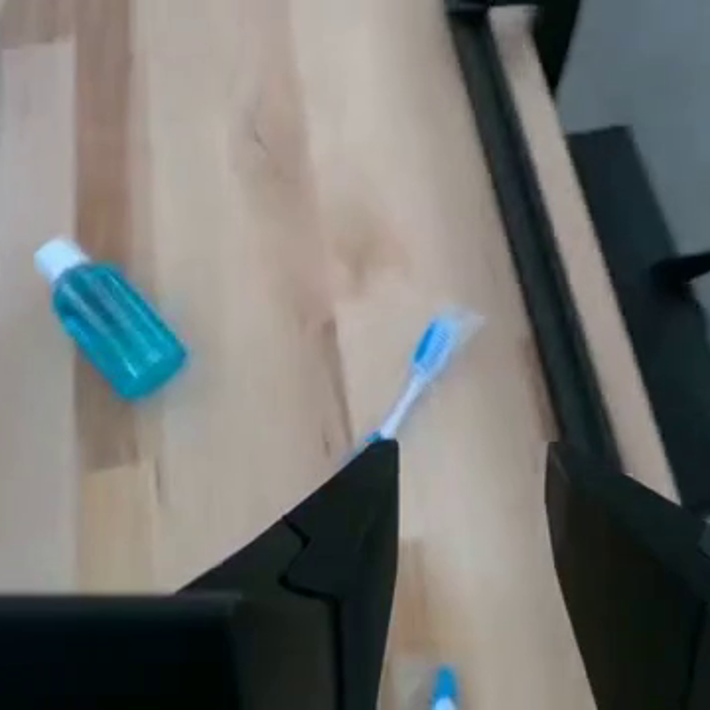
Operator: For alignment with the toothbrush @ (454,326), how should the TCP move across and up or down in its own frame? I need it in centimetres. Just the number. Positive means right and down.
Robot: (1.0, 4.2)
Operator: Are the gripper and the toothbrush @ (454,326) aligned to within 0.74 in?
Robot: No
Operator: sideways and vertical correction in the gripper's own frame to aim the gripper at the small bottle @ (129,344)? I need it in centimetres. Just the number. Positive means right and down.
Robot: (-14.5, 4.4)
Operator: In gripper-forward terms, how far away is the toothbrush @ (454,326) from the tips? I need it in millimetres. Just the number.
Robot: 210
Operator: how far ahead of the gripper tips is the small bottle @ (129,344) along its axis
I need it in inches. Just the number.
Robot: 7.4
